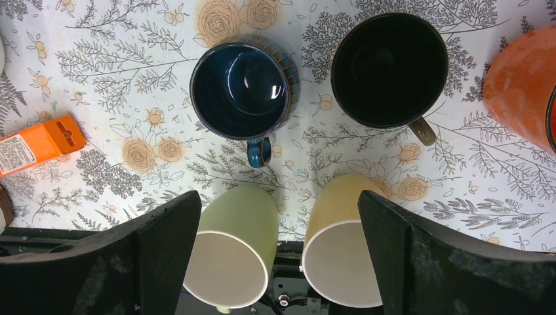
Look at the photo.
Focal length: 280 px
Input: Scanning upward from the bottom edge of the image, which of the black mug at (389, 75) or the pale green mug at (244, 275) do you hit last?
Options: the pale green mug | the black mug
Output: the black mug
Input: Suppose we store range-from-camera for the orange packet at (51, 139) and the orange mug at (520, 82). Which gets the minimum of the two ranges, the orange packet at (51, 139) or the orange mug at (520, 82)?
Options: the orange mug | the orange packet
Output: the orange mug
Input: With pixel x increasing to the right, is the image centre's x minus the orange packet at (51, 139)'s x-coordinate negative or positive?
Options: positive | negative
Output: positive
Input: From the camera's view, which side of the orange mug at (520, 82) should you push, left or right, to slide it away from the orange packet at (51, 139)?
Options: left | right
Output: left
Input: Would an on-camera flash light the orange mug at (520, 82) more strongly than the dark blue mug at (244, 88)?
Options: yes | no
Output: yes
Input: Which direction, as seen by the camera, would carry the orange mug at (520, 82) toward the pale green mug at (244, 275) rather than away from it: left or right?
Options: right | left
Output: left
